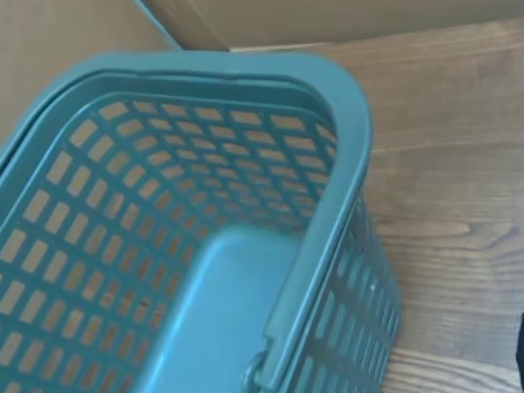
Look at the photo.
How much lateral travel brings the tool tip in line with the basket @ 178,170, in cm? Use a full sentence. Lining my fingers up with the basket @ 178,170 takes a sideways move of 6 cm to the left.
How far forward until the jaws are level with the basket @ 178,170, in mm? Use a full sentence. To be level with the basket @ 178,170, the gripper must still advance 365 mm.
